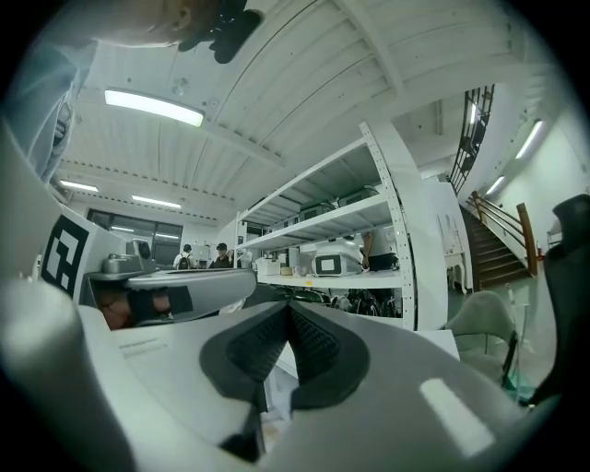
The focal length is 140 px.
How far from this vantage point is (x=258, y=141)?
1.806 metres

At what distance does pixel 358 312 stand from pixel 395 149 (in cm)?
156.6

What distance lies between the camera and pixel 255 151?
1.823m

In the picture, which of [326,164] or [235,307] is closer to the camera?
[326,164]

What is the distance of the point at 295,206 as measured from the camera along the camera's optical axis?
167.4cm

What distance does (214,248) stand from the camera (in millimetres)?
4377

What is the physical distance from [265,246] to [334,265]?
110.0 centimetres

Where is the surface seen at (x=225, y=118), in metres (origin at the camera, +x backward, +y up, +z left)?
(-1.362, 1.455, 0.842)

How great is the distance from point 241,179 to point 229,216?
6.806 feet

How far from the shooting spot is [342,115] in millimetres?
1399

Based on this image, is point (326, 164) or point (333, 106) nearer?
point (326, 164)

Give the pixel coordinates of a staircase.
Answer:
[489, 241]

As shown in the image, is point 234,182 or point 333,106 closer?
point 333,106

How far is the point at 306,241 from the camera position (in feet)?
5.552

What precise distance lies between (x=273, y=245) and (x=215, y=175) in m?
1.958

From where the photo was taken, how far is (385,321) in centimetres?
83.4

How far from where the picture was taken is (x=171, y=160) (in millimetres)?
1838

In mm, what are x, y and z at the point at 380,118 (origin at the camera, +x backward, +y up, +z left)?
(-1037, 1176, -899)
